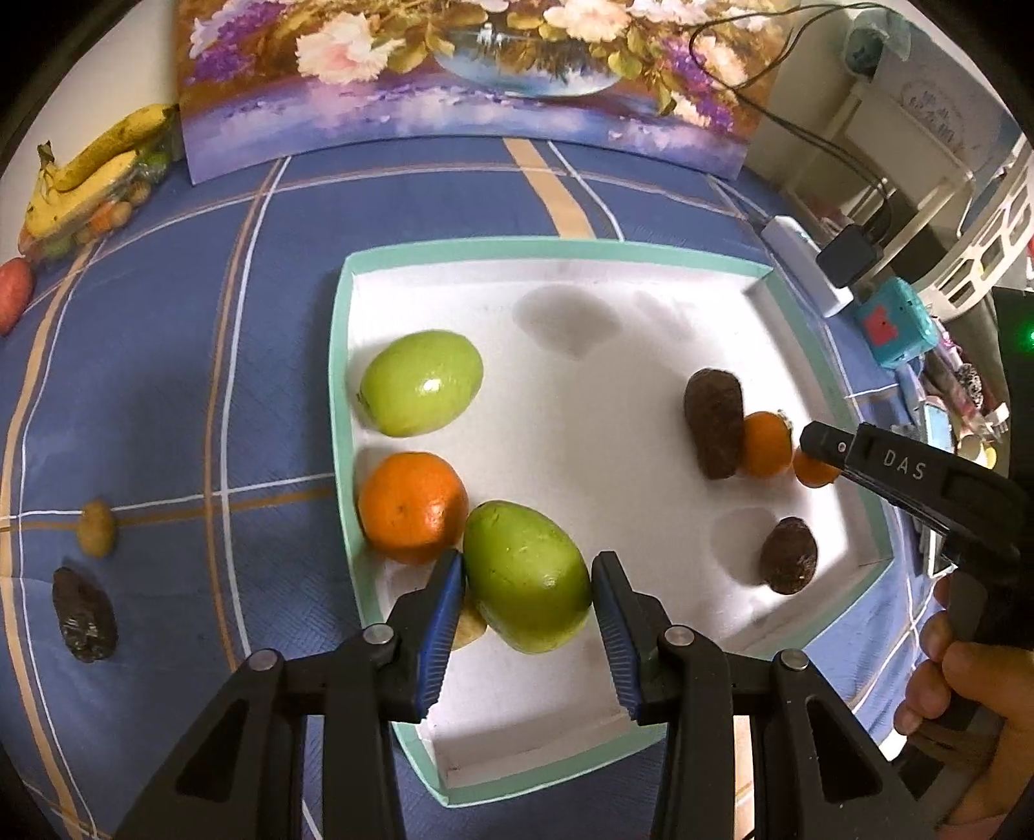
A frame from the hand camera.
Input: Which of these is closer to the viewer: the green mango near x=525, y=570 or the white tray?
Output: The green mango is closest.
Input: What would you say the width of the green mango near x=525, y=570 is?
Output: It's about 1.3 in across.
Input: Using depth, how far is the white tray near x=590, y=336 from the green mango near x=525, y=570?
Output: Straight line: 5.5 in.
